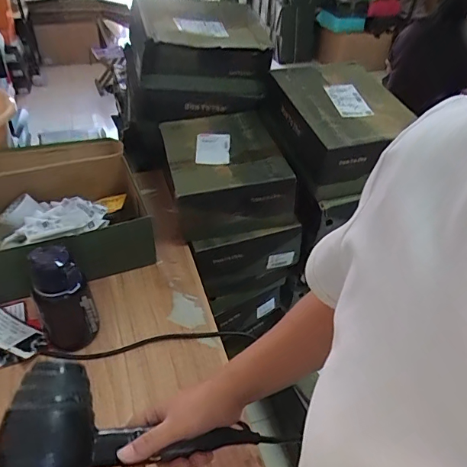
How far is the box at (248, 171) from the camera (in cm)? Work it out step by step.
Endpoints: (172, 192), (293, 172)
Real size ≈ 29.1 cm
Apparent size = sqrt((293 - 172)^2 + (192 - 172)^2) = 123 px
Focal length ≈ 430 px
Distance from the camera = focal length * real size / apparent size = 430 * 29.1 / 123 = 101.7 cm
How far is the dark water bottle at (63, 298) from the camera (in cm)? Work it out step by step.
Endpoints: (46, 246), (80, 349)
Real size ≈ 17.9 cm
Apparent size = sqrt((80 - 46)^2 + (349 - 246)^2) = 108 px
Distance from the camera = focal length * real size / apparent size = 430 * 17.9 / 108 = 71.3 cm
